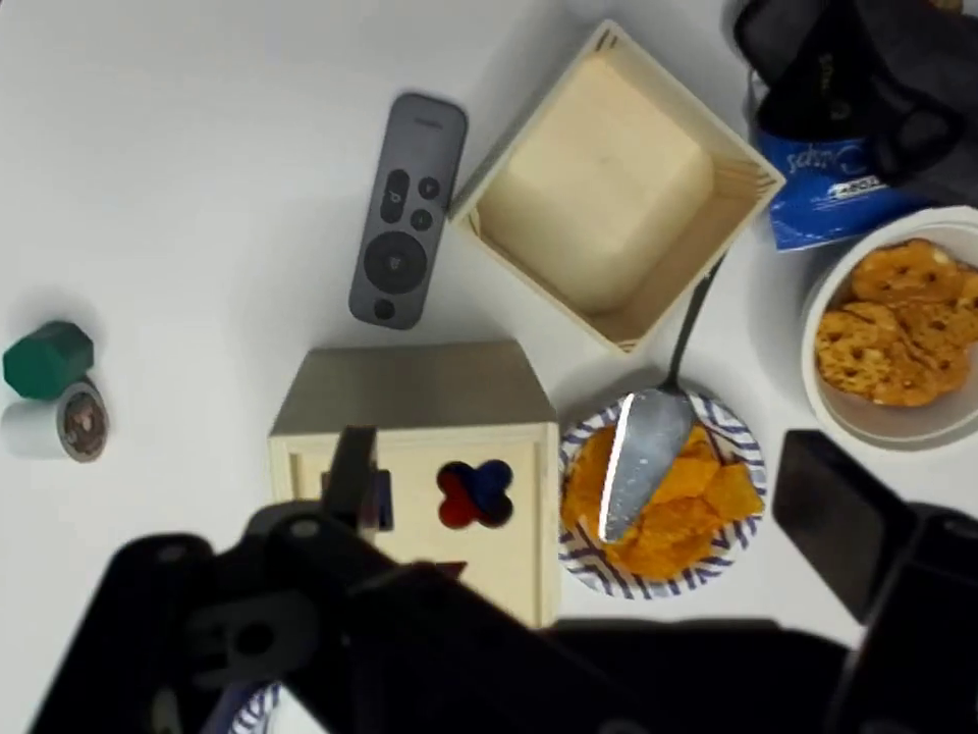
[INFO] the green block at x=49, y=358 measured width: 2.0 in
